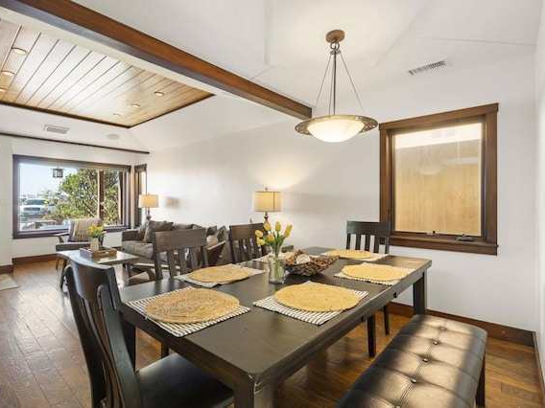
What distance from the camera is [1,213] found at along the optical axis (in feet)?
16.0

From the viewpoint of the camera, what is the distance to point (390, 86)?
3218 mm

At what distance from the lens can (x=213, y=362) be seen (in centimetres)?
90

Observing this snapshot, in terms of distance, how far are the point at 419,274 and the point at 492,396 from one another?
86 centimetres

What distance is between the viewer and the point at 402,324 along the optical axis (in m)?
2.99

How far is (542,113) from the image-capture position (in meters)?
2.03

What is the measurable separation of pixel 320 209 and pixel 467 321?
6.27 feet

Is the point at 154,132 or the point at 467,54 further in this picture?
the point at 154,132

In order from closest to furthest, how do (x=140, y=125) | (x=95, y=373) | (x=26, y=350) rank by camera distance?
1. (x=95, y=373)
2. (x=26, y=350)
3. (x=140, y=125)

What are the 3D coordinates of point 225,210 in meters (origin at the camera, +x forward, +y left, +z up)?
(5.13, 0.86, -0.11)

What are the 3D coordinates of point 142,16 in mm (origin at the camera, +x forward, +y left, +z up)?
(1941, 891, 1283)

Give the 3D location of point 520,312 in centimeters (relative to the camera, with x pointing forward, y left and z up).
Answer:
(259, -216, -95)

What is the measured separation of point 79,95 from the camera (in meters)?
3.99

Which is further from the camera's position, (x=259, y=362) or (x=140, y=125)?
(x=140, y=125)

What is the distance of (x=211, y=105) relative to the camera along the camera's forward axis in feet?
14.5

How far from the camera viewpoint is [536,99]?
2.37 metres

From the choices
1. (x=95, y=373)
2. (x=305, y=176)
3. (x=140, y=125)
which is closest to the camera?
(x=95, y=373)

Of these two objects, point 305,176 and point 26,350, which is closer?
point 26,350

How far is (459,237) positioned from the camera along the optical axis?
2921 mm

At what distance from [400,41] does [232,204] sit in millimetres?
3435

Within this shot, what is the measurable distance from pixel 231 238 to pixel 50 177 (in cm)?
575

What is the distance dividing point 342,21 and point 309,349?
2.07m

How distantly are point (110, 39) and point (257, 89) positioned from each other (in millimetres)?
1508
